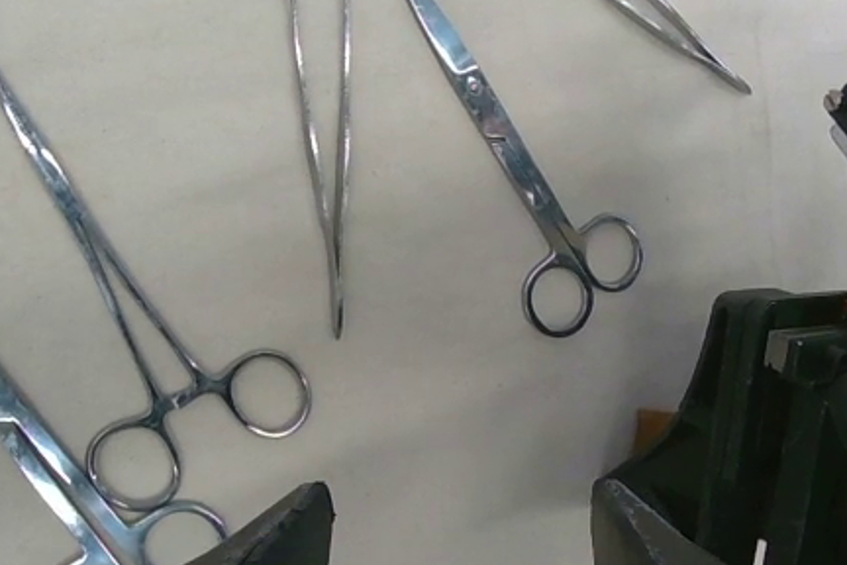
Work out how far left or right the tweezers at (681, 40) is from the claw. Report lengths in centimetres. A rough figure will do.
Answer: right: 7
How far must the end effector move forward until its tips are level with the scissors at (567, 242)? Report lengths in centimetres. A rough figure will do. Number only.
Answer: 13
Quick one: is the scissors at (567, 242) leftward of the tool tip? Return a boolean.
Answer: false
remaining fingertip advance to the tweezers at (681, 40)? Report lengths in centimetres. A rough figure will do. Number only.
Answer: 19
